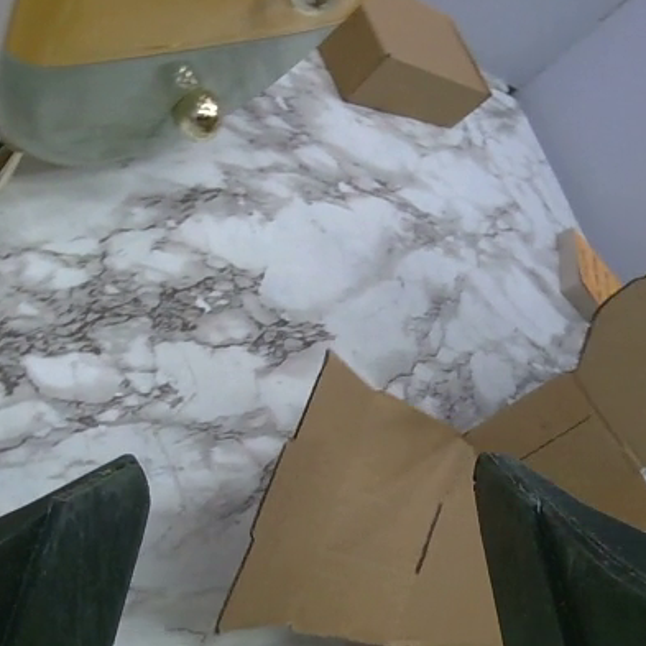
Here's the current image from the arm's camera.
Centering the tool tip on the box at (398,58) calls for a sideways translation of 5.6 centimetres to the right.
